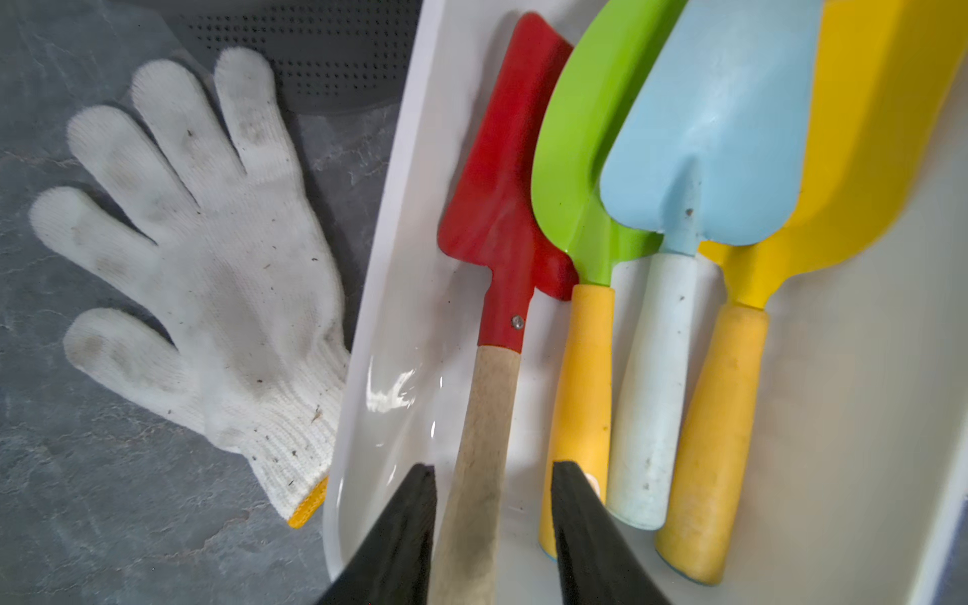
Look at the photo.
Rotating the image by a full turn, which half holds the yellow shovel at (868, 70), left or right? Right.
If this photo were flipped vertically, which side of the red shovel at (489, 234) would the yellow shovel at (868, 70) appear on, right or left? Right.
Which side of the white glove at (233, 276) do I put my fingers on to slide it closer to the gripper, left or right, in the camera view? Left.
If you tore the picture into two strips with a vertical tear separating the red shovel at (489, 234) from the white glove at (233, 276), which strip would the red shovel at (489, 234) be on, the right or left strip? Right.
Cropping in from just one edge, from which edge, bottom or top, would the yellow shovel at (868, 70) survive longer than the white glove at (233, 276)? Bottom.
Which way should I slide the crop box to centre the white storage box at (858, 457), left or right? Right.
